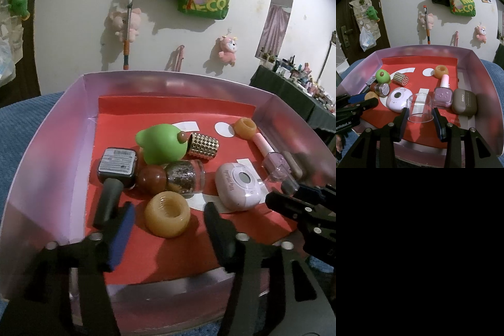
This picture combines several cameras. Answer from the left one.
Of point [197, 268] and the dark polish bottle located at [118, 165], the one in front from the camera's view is point [197, 268].
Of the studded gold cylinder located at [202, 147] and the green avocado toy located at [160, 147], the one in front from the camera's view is the green avocado toy.
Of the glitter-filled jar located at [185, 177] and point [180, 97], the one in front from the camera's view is the glitter-filled jar located at [185, 177].
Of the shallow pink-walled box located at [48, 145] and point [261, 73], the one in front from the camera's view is the shallow pink-walled box located at [48, 145].
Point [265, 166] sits 18 centimeters from the camera.
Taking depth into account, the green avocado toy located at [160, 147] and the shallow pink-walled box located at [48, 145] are 9 centimeters apart.
